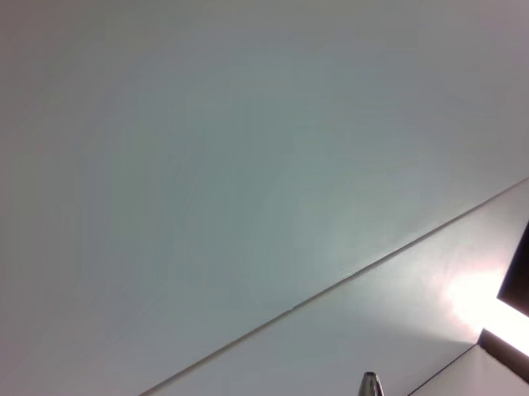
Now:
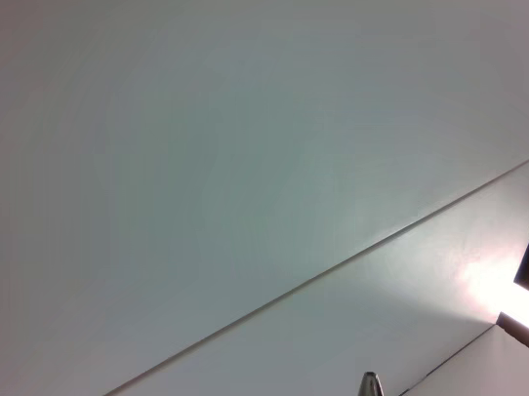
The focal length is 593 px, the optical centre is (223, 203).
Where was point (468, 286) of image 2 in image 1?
[451, 308]
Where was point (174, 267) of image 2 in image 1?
[165, 297]
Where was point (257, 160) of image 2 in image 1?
[248, 193]
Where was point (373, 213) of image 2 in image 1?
[359, 240]
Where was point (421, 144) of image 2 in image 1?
[406, 175]
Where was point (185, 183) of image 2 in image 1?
[179, 216]
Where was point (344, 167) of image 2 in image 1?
[332, 198]
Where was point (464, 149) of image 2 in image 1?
[447, 179]
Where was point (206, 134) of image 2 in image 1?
[200, 169]
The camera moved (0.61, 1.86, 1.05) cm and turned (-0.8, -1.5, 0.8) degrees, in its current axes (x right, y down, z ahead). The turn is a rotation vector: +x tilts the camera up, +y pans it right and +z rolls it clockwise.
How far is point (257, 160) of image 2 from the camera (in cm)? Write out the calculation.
In image 1: (248, 193)
Lens distortion: small
Without the rotation = (248, 193) rotated by (0.8, 1.5, -0.8) degrees = (263, 184)
Shift in y = 184 − 160 = 24 px
Pixels from centre = 184 − 203 = -19 px
Depth = (focal length × move down − pixels from centre × move ahead) ÷ shift = (593 × 1.86 − (-19) × 1.05) ÷ 24 = (1102.98 − (-19.95)) ÷ 24 = 1122.93 ÷ 24 = 46.8 cm
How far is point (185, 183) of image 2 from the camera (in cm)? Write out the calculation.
In image 1: (179, 216)
Lens distortion: small
Without the rotation = (179, 216) rotated by (0.8, 1.5, -0.8) degrees = (195, 208)
Shift in y = 208 − 183 = 25 px
Pixels from centre = 208 − 203 = 5 px
Depth = (focal length × move down − pixels from centre × move ahead) ÷ shift = (593 × 1.86 − 5 × 1.05) ÷ 25 = (1102.98 − 5.25) ÷ 25 = 1097.73 ÷ 25 = 43.9 cm
